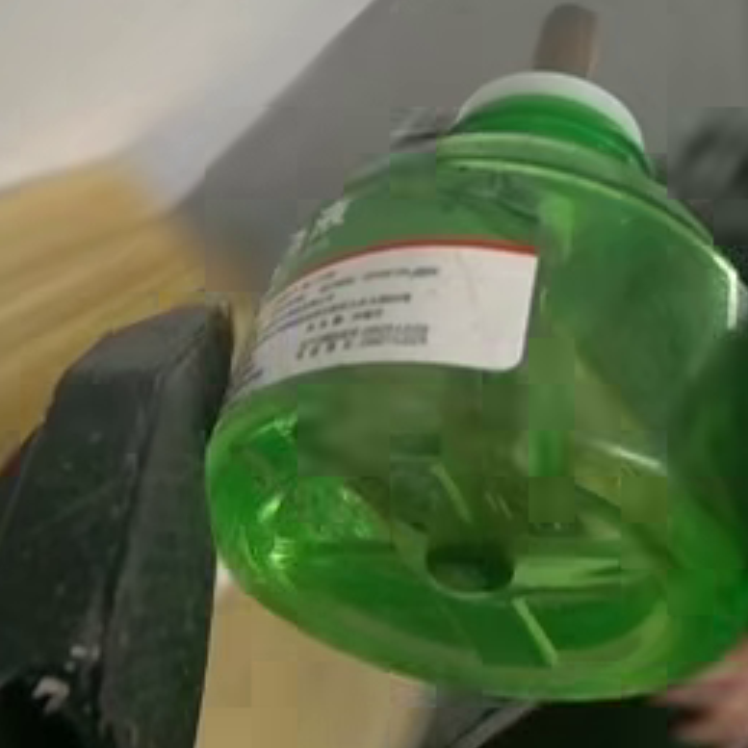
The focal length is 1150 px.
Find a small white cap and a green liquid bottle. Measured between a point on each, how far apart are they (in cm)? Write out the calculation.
Small white cap: pixel (527, 85), depth ~ 12.4 cm
Green liquid bottle: pixel (483, 477), depth ~ 8.3 cm
Offset in the image plane ~ 3.5 cm
Depth offset = 12.4 - 8.3 = 4.1 cm
Distance = sqrt(offset in the image plane**2 + depth offset**2) = sqrt(3.5**2 + 4.1**2) = 5.4 cm
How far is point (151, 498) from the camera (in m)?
0.073
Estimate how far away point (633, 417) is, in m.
0.082
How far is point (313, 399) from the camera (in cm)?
8.3
